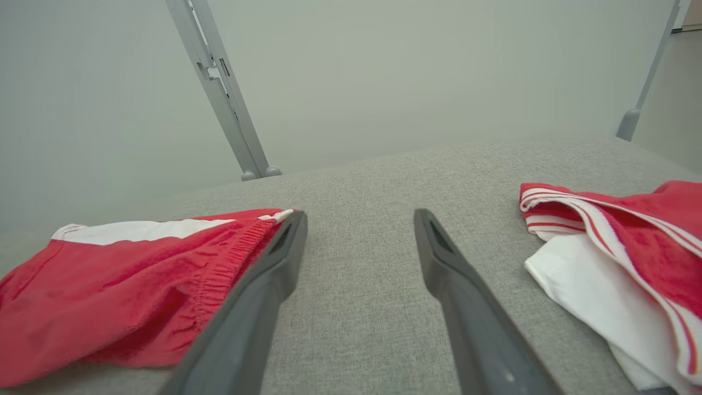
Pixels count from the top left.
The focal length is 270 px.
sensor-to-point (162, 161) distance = 67.9 centimetres.
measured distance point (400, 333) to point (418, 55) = 57.1 centimetres.
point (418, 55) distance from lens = 57.4 centimetres.
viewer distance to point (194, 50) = 54.9 centimetres.
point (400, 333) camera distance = 17.0 centimetres.
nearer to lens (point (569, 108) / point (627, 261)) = Point (627, 261).
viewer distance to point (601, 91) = 63.3 centimetres.
